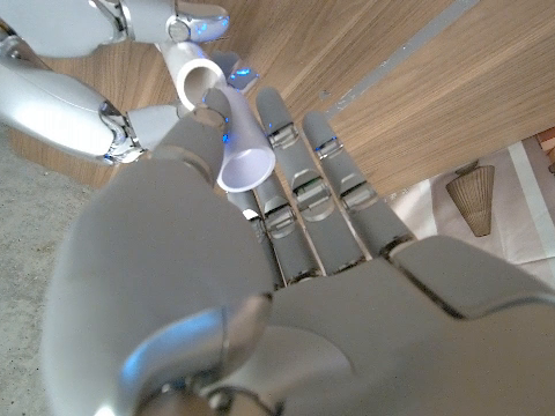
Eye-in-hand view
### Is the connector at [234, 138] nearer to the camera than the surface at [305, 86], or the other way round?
The connector at [234, 138] is closest.

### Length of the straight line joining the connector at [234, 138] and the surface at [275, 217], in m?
~0.042m

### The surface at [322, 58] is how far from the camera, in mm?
Estimated at 363mm.

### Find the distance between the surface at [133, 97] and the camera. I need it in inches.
I'd say 17.6in.

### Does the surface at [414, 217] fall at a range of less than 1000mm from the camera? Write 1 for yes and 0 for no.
1

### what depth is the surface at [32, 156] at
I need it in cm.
Its depth is about 63.7cm.

